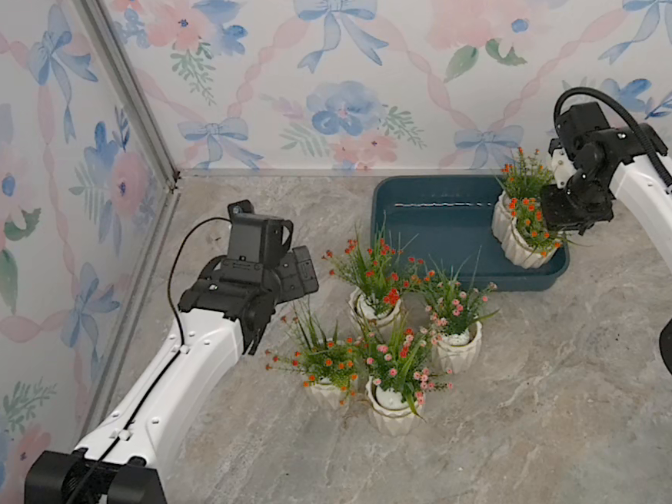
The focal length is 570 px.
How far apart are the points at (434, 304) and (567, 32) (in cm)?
54.3
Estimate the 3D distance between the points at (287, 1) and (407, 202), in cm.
43.4
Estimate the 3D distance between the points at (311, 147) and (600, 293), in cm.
65.5
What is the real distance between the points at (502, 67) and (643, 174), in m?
0.490
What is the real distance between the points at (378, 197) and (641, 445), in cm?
61.5
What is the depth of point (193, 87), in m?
1.108
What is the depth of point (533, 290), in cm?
104.6
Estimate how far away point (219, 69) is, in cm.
107.5
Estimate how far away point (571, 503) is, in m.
0.823
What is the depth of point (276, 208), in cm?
117.7
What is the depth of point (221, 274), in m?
0.655
